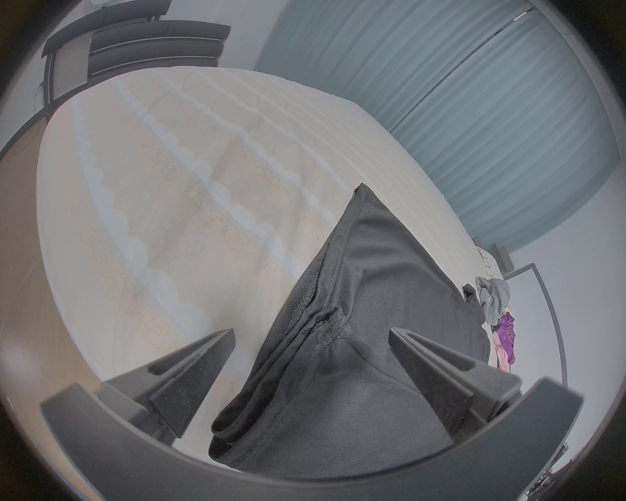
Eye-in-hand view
> the depth at the point at (226, 258) (centimeters)? Use a full sentence.
The point at (226, 258) has a depth from the camera of 10.8 cm.
> From the camera's point of view, how much farther is the point at (327, 119) than the point at (354, 386) (centimeters)? Use a full sentence.
The point at (327, 119) is more remote from the camera than the point at (354, 386) by 25.1 cm.
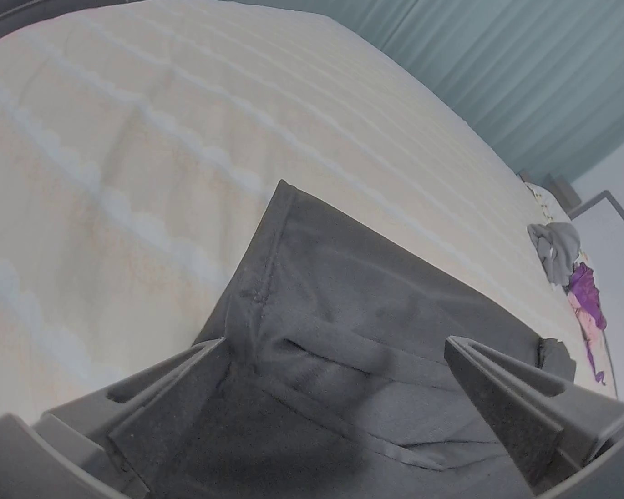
> the depth at the point at (399, 389) (centimeters)? Use a full sentence.
The point at (399, 389) has a depth from the camera of 13.6 cm.
> From the camera's point of view, how much farther is the point at (494, 146) than the point at (377, 147) (centimeters)? Use a full sentence.
The point at (494, 146) is more remote from the camera than the point at (377, 147) by 92.5 cm.
